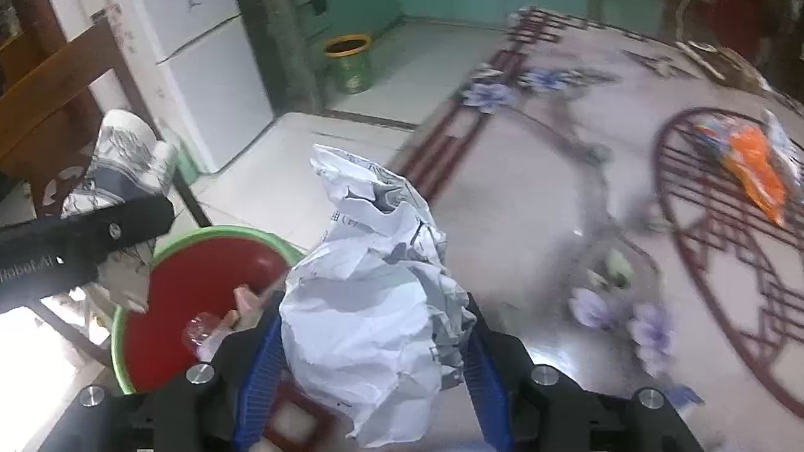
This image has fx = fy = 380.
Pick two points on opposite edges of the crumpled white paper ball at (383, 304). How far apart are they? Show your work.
True span ≈ 5.3 cm
Edge pixels: (285, 284), (472, 324)
Span in the image = √((472 - 285)² + (324 - 284)²) = 191 px
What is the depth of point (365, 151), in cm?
161.1
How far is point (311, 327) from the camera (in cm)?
9.1
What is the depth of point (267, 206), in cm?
147.8
